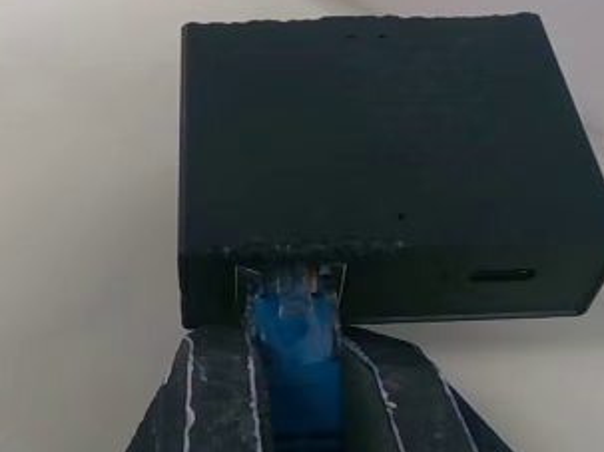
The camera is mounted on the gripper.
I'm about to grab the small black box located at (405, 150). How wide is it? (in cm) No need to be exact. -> 5 centimetres
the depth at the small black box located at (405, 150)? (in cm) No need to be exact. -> 10 centimetres
